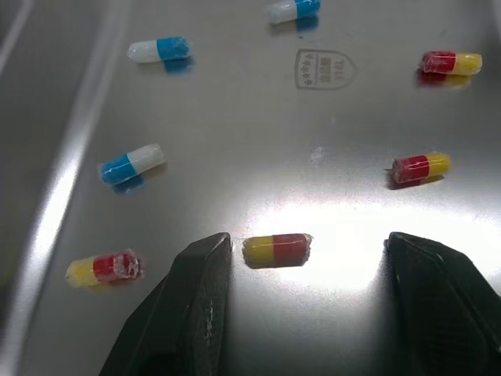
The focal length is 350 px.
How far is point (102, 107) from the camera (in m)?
0.13
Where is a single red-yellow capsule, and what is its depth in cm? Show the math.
Position in the image: (276, 250)
Opposite edges: (243, 253), (309, 249)
Apparent size = sqrt((309 - 243)^2 + (253 - 249)^2) = 66 px
Physical size: about 2.0 cm
Depth = focal length * physical size / apparent size = 350 * 2.0 / 66 = 10.6 cm
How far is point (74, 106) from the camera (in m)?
0.13
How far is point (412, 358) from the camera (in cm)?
9.5
